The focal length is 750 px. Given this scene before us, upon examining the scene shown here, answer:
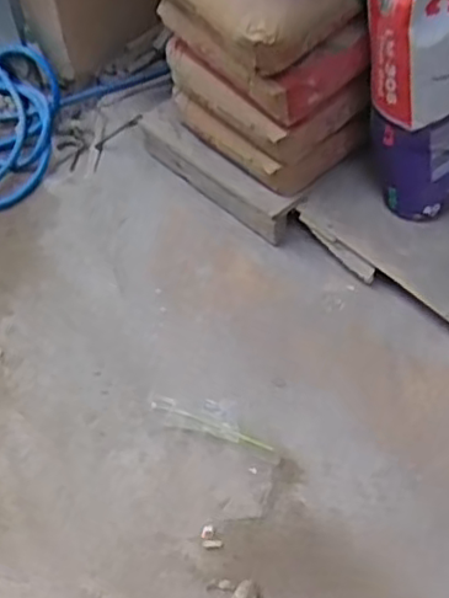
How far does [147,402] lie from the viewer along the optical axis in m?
1.541

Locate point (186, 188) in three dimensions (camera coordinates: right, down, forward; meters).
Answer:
(-0.085, -0.250, 1.815)

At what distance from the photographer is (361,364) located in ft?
4.953

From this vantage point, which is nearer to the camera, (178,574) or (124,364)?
(178,574)

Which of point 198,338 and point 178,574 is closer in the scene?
point 178,574

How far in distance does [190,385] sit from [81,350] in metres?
0.288

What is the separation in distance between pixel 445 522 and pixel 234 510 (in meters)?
0.402

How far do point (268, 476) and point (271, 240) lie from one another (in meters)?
0.547

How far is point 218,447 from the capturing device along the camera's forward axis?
1469 millimetres

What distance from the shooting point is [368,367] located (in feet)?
4.936

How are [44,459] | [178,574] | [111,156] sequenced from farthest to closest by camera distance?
[111,156]
[44,459]
[178,574]

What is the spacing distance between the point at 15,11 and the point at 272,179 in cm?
86.8

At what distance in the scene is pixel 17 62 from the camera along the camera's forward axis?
216.2 centimetres

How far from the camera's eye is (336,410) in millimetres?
1478

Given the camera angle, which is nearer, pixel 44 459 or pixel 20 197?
pixel 44 459

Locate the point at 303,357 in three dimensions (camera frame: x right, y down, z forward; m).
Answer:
(0.163, 0.122, 1.545)

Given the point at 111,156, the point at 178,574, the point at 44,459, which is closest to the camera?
the point at 178,574

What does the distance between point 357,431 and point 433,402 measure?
0.161 meters

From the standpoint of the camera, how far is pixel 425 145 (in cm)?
151.0

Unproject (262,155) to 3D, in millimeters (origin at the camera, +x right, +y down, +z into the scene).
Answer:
(83, -295, 1630)

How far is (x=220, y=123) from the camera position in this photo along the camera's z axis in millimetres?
1687

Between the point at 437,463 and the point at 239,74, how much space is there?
84.6 centimetres

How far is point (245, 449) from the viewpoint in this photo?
4.795 feet
